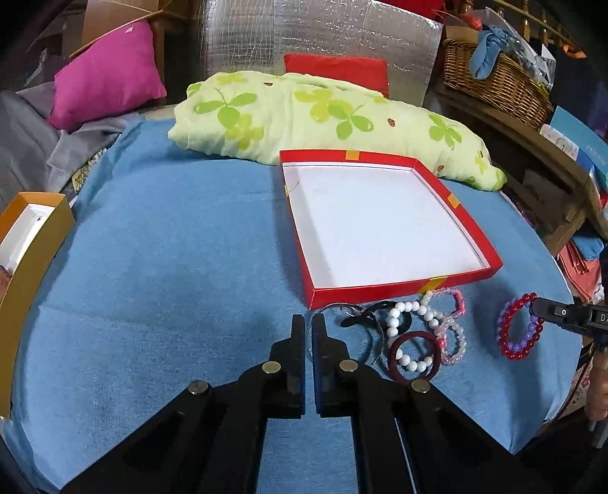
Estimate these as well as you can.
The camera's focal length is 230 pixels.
Which one is closer up, the spot at pixel (149,306) or the spot at pixel (415,86)? Answer: Going with the spot at pixel (149,306).
Okay, the spot at pixel (191,349) versus the spot at pixel (246,402): which one's closer to the camera? Answer: That's the spot at pixel (246,402).
How long would a straight line from the spot at pixel (191,349) to the spot at pixel (386,138) be in inches? Answer: They're about 18 inches apart.
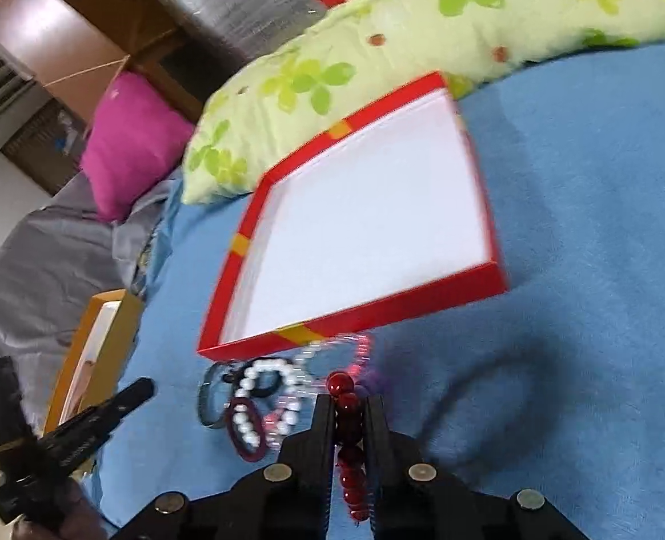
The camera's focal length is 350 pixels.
Which one is closer up, the spot at pixel (381,20) or the spot at pixel (262,463)? Answer: Going with the spot at pixel (262,463).
Okay, the spot at pixel (143,392) versus the spot at pixel (408,368): which one's closer to the camera? Answer: That's the spot at pixel (408,368).
How long would a straight line from the spot at pixel (408,368) to the spot at pixel (414,189) be in inches? Answer: They're about 6 inches apart.
